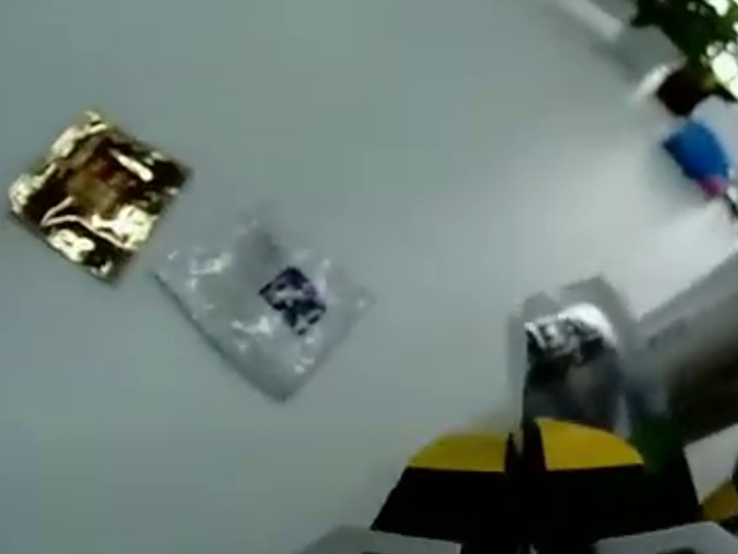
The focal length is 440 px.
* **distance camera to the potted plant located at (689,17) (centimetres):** 60.5
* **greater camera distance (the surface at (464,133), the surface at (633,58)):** surface at (633,58)
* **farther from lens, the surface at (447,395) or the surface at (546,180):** surface at (546,180)
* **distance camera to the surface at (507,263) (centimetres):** 23.0
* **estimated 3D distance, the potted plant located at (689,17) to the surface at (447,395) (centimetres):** 94.3
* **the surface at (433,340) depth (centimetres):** 18.2
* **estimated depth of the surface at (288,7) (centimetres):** 27.3
